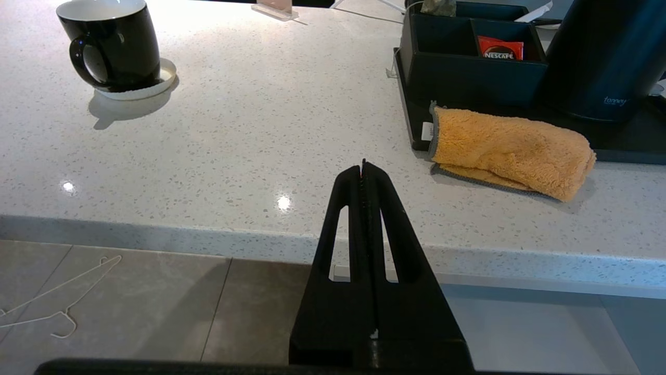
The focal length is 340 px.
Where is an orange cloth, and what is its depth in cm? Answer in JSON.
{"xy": [510, 151], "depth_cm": 31.5}
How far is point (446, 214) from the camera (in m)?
0.294
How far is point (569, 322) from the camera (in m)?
0.629
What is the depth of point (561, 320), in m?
0.630
